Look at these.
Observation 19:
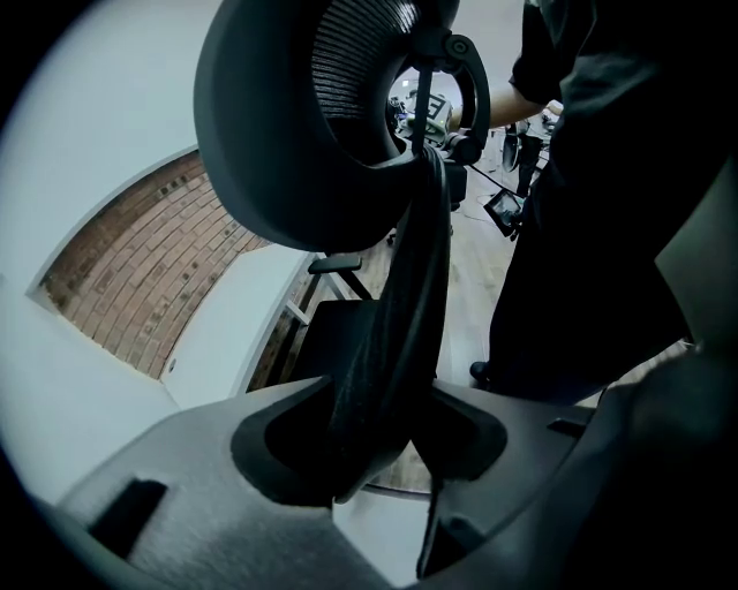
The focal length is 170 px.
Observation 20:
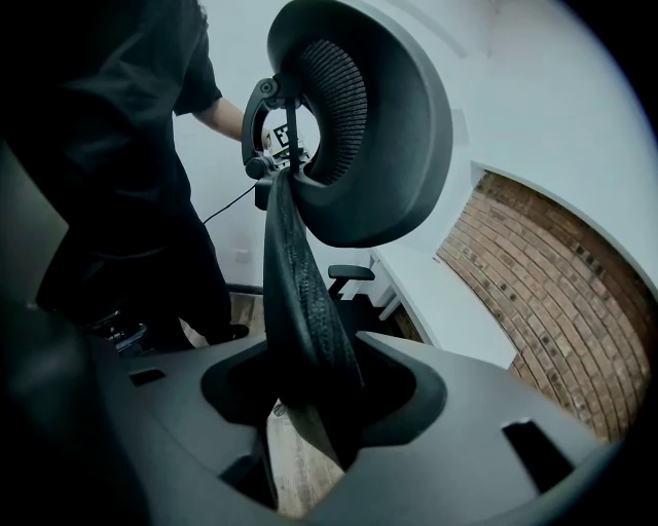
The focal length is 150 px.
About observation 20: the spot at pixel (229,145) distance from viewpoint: 60 cm
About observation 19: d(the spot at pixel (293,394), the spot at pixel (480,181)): 347 cm
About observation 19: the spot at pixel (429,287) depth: 8 cm
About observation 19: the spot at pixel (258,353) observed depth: 46 cm
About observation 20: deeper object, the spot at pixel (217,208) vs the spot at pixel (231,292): The spot at pixel (231,292)
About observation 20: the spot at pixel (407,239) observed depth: 95 cm
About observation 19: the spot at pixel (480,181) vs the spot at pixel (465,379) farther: The spot at pixel (480,181)
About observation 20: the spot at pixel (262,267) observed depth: 103 cm
